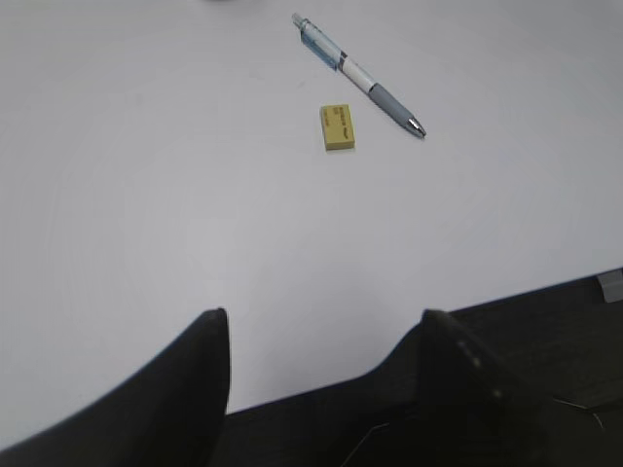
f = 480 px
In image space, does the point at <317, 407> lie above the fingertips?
no

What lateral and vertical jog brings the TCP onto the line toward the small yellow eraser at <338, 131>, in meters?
0.016 to the right and 0.004 up

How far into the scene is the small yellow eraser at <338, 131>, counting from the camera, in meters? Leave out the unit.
0.352

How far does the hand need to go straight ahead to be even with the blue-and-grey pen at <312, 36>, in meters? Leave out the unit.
0.311

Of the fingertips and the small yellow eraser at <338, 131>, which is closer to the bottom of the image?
the fingertips

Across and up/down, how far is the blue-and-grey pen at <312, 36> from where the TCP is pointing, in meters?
0.003 to the left and 0.069 up

